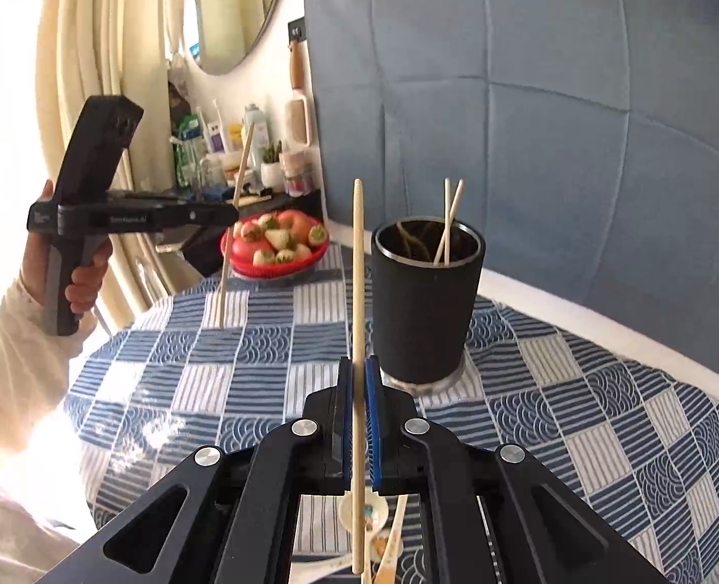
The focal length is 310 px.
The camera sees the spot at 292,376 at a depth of 14.1 in.
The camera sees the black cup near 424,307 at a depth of 10.4 in.
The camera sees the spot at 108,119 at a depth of 5.1 in.
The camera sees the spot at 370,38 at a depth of 16.2 in.
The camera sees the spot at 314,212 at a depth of 28.4 in.
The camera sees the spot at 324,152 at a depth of 25.0 in.
